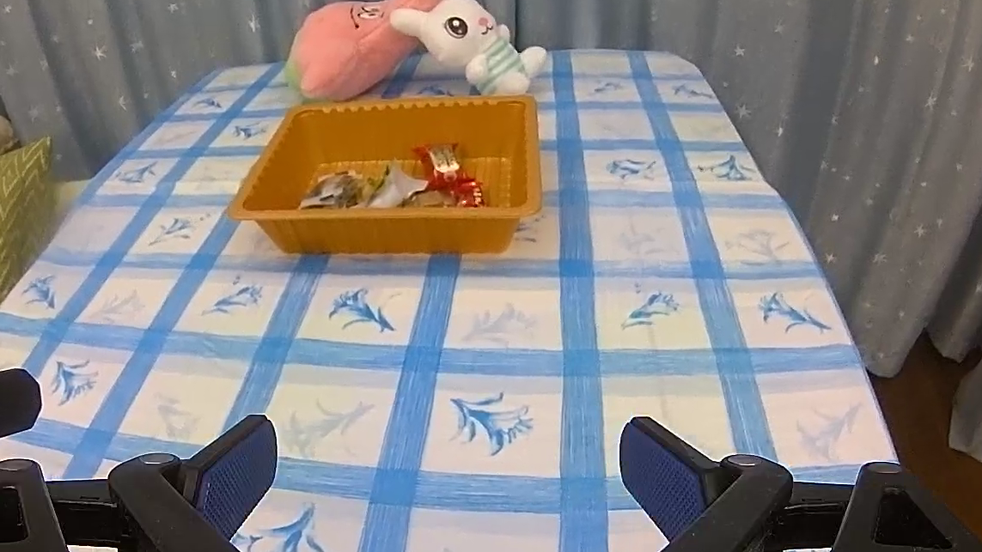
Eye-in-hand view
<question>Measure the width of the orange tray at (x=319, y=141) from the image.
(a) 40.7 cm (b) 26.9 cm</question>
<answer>(b) 26.9 cm</answer>
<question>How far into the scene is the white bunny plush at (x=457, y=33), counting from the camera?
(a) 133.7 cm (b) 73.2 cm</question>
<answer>(b) 73.2 cm</answer>
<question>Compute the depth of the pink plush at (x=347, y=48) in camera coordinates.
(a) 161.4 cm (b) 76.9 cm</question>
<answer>(b) 76.9 cm</answer>
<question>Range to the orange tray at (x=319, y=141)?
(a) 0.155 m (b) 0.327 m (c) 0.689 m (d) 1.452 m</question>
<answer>(c) 0.689 m</answer>
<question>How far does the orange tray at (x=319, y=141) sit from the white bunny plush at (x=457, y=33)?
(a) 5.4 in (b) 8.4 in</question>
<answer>(b) 8.4 in</answer>
